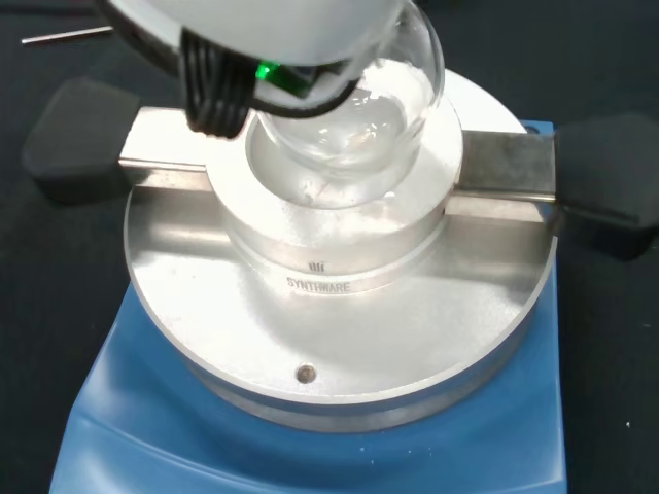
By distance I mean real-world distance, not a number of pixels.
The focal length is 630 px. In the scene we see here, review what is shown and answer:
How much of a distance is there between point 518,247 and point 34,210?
0.244 meters

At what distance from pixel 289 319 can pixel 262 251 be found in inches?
0.89

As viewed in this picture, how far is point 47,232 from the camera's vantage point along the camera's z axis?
0.316m

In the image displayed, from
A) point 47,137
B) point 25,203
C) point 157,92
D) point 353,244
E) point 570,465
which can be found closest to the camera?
point 353,244

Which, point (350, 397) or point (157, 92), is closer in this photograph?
point (350, 397)

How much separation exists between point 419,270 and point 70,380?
166 mm

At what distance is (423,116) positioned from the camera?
0.172 meters

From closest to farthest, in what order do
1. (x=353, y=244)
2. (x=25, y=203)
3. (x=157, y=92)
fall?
1. (x=353, y=244)
2. (x=25, y=203)
3. (x=157, y=92)

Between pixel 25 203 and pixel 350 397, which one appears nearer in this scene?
pixel 350 397

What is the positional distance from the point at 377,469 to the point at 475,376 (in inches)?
1.68

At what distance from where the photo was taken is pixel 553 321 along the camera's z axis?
223 mm

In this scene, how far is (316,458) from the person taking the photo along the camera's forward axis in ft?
0.664

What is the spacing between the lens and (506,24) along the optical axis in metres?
0.393

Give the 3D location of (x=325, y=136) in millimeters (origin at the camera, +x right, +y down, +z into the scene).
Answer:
(-2, -30, 166)

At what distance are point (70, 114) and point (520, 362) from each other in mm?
173

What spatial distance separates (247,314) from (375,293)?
4.0cm

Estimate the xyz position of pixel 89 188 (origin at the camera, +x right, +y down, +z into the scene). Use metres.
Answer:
(-0.080, -0.019, 0.208)

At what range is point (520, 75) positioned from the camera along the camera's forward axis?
0.369 meters

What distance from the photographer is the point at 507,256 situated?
201 mm

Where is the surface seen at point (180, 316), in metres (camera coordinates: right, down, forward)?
(-0.047, 0.021, 0.196)

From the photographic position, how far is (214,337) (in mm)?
191

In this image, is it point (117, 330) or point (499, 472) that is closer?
point (499, 472)

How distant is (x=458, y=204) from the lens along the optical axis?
19.2 cm
